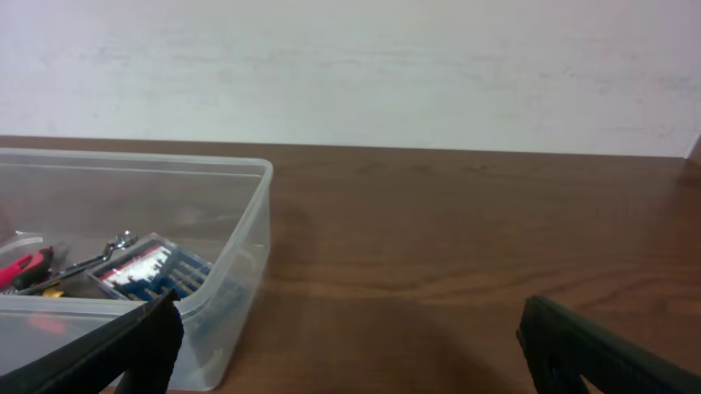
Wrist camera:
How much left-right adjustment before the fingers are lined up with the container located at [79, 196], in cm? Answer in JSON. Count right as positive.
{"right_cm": -27.5}
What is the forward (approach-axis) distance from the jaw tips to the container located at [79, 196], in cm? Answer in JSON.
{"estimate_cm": 25.2}
